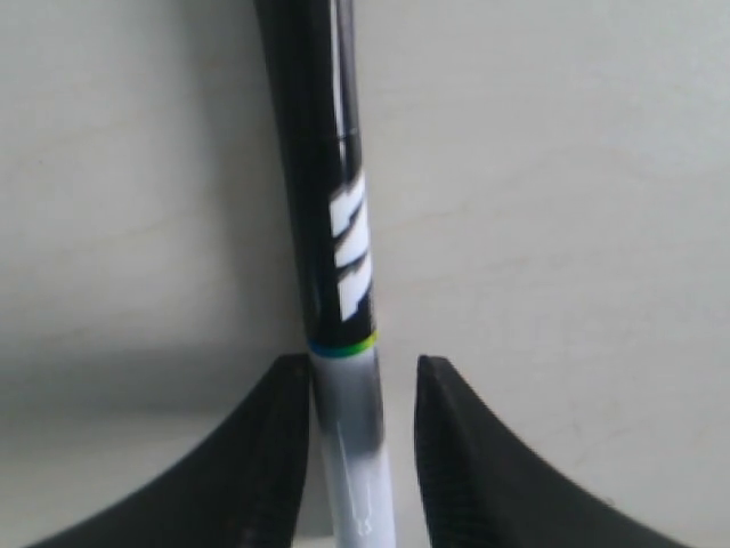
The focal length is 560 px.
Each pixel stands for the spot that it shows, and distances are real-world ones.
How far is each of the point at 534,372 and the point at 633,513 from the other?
63mm

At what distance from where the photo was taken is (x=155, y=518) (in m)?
0.062

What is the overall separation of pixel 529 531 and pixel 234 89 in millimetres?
86

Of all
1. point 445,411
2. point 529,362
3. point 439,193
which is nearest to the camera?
point 445,411

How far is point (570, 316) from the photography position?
0.135 metres

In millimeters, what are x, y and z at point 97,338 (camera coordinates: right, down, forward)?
(-57, 19, 122)

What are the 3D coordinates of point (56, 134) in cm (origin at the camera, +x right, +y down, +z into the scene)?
(-5.6, -2.1, 10.5)

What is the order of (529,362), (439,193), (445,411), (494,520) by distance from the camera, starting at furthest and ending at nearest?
1. (529,362)
2. (439,193)
3. (445,411)
4. (494,520)

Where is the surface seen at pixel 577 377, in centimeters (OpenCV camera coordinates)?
(5.4, 3.2, 14.2)

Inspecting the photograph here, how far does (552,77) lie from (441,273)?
4.6 centimetres

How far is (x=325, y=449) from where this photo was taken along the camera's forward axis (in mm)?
127

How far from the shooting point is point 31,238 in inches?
4.39

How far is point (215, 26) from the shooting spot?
0.330 ft

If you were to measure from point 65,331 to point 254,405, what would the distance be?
5.4cm

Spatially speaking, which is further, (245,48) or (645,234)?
(645,234)

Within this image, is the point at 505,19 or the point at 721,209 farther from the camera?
the point at 721,209

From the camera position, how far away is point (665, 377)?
146 mm

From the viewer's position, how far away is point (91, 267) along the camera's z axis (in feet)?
0.378

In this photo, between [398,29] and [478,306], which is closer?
[398,29]

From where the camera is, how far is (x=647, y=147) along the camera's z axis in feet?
0.394

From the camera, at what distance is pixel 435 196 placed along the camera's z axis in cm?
11.9

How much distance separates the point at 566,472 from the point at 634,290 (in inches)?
2.20
